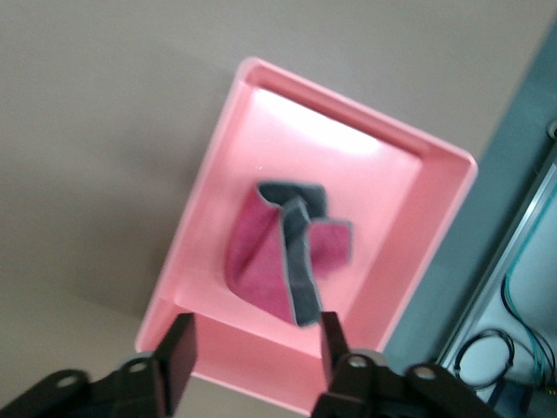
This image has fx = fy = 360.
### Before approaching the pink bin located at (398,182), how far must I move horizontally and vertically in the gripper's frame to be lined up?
Right by 159 mm, up by 43 mm

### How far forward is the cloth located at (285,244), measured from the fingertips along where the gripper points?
About 265 mm

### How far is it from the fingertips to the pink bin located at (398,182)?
About 334 mm

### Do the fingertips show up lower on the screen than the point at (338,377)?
No

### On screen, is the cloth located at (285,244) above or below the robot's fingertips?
Above

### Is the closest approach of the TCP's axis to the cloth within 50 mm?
Yes

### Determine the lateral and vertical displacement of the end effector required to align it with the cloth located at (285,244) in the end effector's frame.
Right by 17 mm, down by 30 mm

